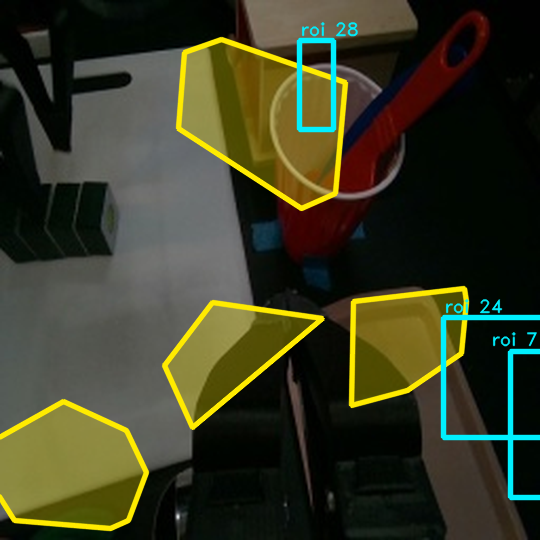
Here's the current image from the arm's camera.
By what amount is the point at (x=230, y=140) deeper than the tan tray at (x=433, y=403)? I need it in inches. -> 3.8
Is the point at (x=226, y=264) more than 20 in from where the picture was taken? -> No
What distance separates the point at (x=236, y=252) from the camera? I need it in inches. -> 12.7
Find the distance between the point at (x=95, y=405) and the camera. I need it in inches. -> 10.3
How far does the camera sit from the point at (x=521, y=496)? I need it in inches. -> 10.3
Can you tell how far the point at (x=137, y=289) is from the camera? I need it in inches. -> 11.8
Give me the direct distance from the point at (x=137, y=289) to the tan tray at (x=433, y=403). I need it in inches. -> 10.7
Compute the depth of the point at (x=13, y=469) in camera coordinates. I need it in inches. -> 9.5
